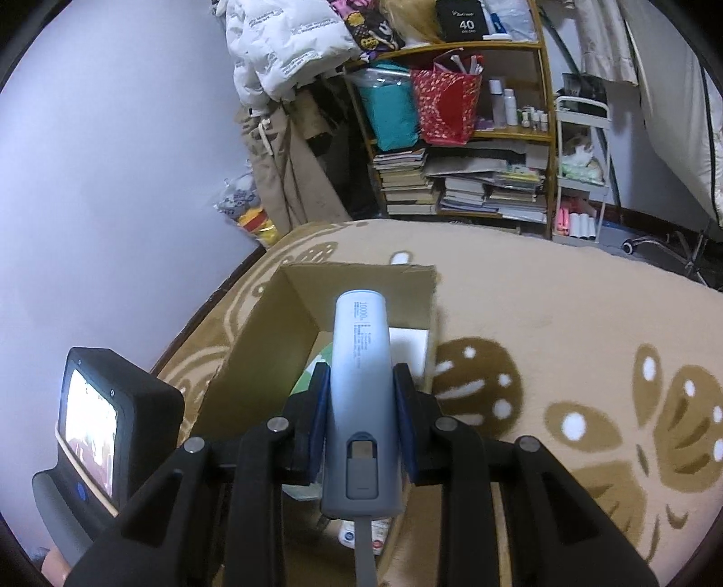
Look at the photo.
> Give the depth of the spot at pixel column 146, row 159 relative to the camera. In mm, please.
744 millimetres
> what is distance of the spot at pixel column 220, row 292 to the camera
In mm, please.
1177 millimetres
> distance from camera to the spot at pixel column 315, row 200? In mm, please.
1072 millimetres
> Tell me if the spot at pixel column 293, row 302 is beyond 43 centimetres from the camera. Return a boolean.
false
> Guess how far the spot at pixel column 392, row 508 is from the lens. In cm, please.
7.3 centimetres
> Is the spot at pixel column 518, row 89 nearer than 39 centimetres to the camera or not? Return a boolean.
false
